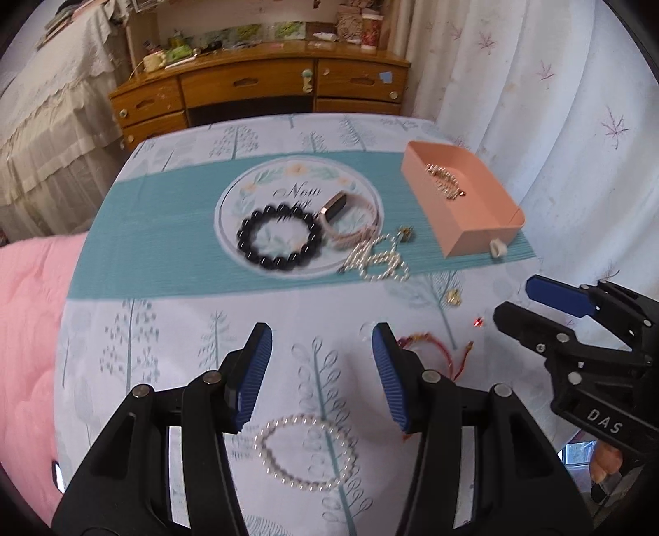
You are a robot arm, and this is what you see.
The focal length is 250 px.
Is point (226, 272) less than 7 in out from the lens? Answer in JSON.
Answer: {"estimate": false}
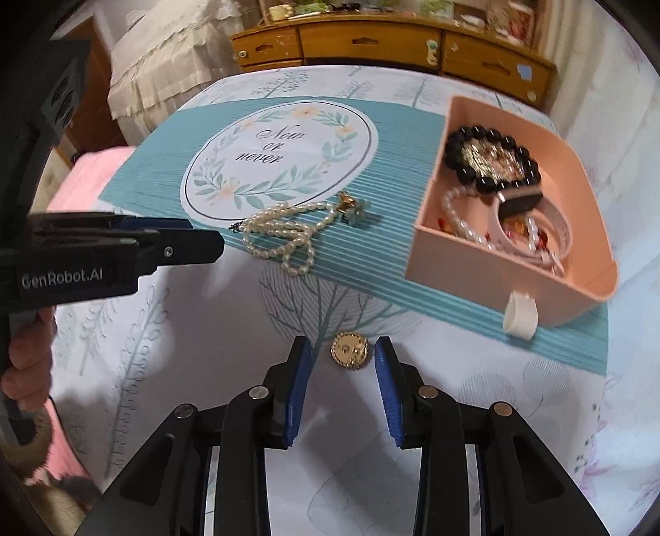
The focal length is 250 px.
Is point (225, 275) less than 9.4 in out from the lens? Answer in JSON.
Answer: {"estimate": true}
